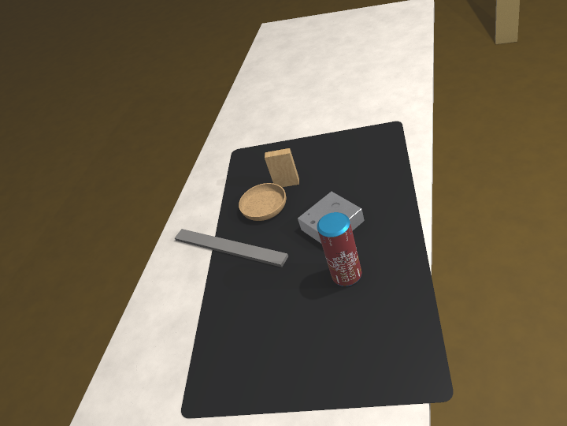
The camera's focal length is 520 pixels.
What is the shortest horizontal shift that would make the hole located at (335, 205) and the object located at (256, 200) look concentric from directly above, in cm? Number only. 16.7
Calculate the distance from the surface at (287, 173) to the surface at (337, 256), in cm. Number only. 31.0
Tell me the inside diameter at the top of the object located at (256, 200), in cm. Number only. 9.6
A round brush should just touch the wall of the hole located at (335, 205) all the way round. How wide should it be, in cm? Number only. 1.6
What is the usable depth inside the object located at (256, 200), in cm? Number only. 1.6
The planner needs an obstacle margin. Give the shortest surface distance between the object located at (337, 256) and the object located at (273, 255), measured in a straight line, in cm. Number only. 9.7
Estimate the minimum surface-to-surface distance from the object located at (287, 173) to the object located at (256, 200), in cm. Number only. 0.7
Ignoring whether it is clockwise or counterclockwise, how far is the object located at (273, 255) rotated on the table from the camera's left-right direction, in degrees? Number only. 28
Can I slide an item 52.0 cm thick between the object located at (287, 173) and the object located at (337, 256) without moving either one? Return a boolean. false
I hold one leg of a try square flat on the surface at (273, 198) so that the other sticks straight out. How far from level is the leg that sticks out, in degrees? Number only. 90
